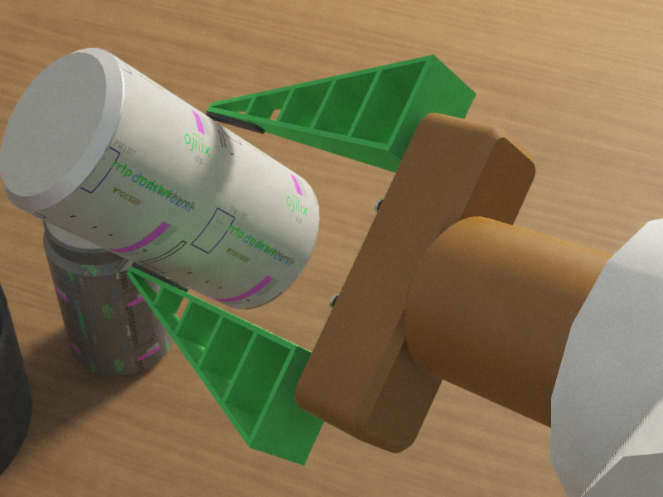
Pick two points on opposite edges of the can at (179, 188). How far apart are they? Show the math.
Actual size ≈ 13.3 cm
Opposite edges: (15, 106), (311, 254)
Size in pixels = √((311 - 15)² + (254 - 106)²) = 331 px
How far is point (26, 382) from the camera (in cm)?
72.5
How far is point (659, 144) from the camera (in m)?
0.944
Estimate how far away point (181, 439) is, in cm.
72.2
